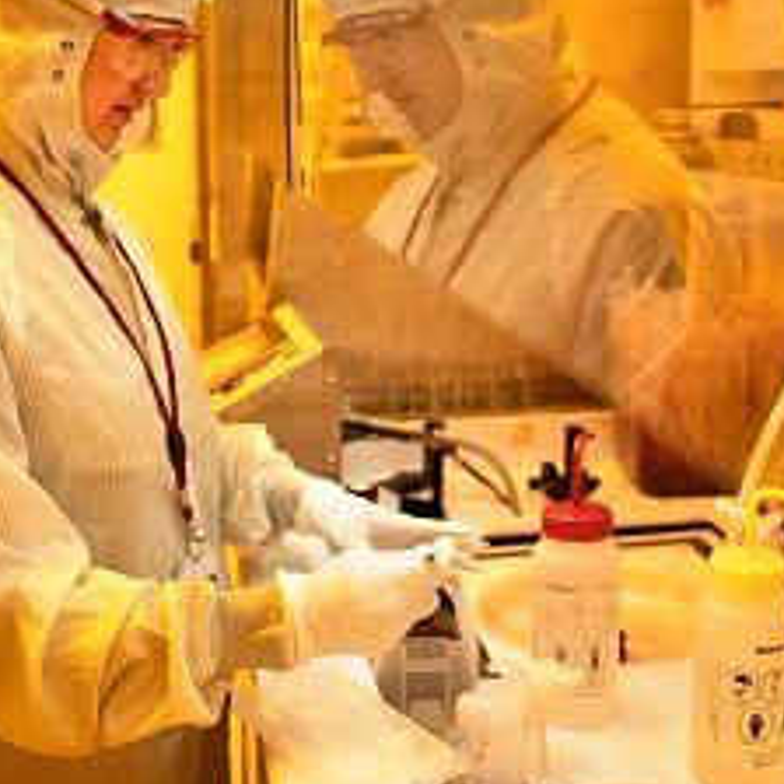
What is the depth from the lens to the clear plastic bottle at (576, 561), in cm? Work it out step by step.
Edge pixels: (576, 429), (576, 727)
True span across the line of sight ≈ 27.8 cm
Span in the image = 727 − 429 = 298 px
Focal length ≈ 1260 px
Distance from the camera = focal length × true span / span in the image = 1260 × 27.8 / 298 = 117.5 cm
